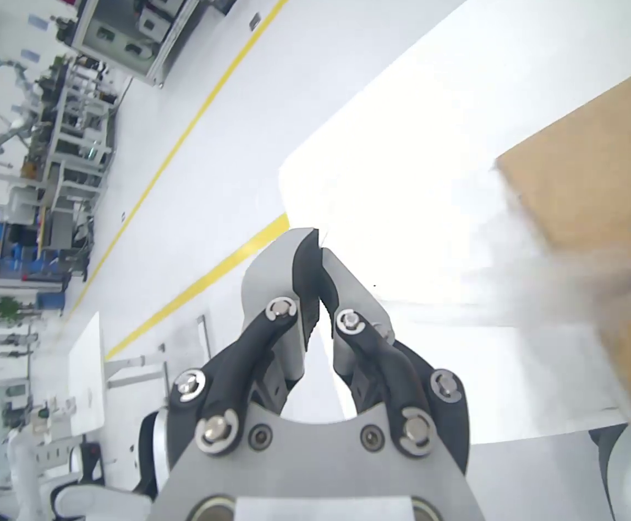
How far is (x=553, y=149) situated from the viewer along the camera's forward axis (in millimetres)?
176

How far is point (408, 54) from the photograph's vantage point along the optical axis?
42.2 centimetres

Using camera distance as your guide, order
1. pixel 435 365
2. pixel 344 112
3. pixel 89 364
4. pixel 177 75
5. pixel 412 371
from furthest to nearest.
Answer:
pixel 177 75 → pixel 89 364 → pixel 344 112 → pixel 435 365 → pixel 412 371

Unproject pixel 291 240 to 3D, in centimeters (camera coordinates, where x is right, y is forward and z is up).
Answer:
(-1.1, 12.4, 1.0)

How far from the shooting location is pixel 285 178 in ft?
1.933

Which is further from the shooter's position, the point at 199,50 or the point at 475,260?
the point at 199,50

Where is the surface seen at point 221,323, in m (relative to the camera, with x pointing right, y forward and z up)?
(-0.611, 1.718, -0.405)

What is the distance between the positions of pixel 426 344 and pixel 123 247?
3.676 metres

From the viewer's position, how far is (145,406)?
2.326m

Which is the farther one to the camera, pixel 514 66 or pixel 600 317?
pixel 514 66

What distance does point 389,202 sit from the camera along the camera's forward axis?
43.1cm

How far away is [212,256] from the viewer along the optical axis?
73.35 inches

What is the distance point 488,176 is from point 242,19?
8.016ft

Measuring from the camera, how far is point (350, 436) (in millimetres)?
60

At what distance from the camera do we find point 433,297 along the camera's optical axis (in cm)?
37.8

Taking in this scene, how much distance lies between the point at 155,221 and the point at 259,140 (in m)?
1.565

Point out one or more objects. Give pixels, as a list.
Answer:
- box (608,179)

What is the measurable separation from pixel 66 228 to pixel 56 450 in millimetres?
3148
